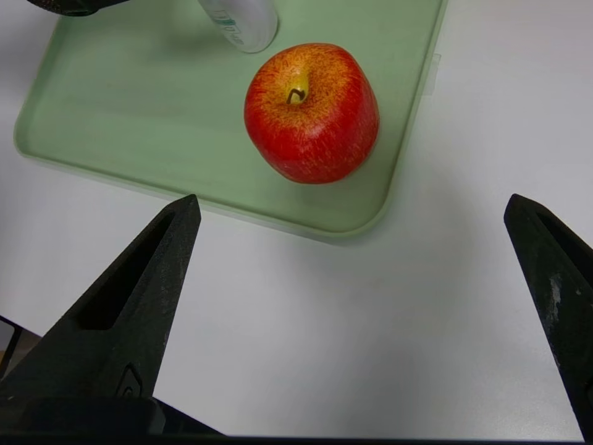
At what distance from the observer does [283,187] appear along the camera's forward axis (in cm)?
28.6

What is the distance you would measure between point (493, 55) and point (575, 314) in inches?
8.95

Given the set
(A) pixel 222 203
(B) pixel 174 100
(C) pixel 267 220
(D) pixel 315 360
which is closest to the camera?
(D) pixel 315 360

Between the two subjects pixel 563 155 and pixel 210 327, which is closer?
pixel 563 155

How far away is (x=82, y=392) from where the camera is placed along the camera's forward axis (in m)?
0.062

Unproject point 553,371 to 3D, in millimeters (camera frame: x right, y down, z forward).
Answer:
(135, 78, 202)

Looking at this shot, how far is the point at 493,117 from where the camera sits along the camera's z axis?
0.242 metres

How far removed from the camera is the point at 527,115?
0.772ft

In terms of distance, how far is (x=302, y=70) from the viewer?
22.2 centimetres

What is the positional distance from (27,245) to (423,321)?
35.5cm

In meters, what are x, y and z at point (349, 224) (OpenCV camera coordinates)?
(0.035, 0.001, 0.261)

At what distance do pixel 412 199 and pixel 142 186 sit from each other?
0.704 feet

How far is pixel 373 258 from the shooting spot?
252 mm

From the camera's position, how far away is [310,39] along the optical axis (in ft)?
1.003

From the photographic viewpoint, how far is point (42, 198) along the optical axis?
0.384 metres

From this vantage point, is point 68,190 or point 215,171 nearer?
point 215,171

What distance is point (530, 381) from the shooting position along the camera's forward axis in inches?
8.06

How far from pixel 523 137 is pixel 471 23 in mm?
89

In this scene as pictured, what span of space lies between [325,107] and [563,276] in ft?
0.496

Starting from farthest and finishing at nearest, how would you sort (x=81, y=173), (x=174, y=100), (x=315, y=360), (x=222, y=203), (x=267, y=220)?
(x=81, y=173) → (x=174, y=100) → (x=222, y=203) → (x=267, y=220) → (x=315, y=360)

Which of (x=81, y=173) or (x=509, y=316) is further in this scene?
(x=81, y=173)

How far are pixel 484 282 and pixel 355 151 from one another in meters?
0.105

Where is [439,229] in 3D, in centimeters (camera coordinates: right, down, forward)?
(8.7, 0.4, 24.0)
